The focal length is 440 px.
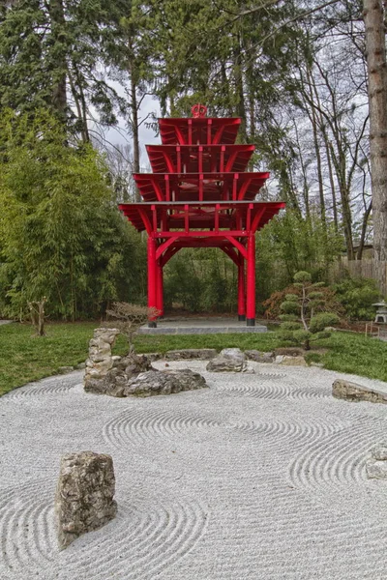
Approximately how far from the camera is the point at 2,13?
12.9 m

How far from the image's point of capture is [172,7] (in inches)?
382

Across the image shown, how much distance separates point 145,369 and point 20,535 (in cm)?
286

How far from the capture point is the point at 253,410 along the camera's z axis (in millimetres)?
3617

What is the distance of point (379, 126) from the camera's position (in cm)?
881

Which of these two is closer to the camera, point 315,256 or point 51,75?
point 315,256

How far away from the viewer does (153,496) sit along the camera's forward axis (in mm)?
2131

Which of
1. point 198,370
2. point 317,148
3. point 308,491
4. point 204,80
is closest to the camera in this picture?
point 308,491

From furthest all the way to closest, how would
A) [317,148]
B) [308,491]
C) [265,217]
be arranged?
[317,148] > [265,217] > [308,491]

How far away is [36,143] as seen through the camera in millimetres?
9891

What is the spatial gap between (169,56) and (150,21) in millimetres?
809

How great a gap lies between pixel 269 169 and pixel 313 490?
1113 centimetres

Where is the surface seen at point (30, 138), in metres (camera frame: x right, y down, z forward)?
(-3.61, -3.36, 9.81)

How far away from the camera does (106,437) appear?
2986 mm

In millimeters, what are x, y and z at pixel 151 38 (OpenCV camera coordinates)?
(-988, -5918, 10391)

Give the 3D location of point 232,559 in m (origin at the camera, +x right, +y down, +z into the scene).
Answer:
(0.14, 0.99, 1.63)

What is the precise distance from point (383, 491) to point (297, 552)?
2.40ft

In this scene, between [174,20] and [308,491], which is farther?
[174,20]

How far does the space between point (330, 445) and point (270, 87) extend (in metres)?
10.9

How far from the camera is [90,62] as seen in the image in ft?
40.5

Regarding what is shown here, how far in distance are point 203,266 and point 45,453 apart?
835 centimetres

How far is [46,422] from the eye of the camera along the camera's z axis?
3.32m

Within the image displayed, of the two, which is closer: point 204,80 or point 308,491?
point 308,491
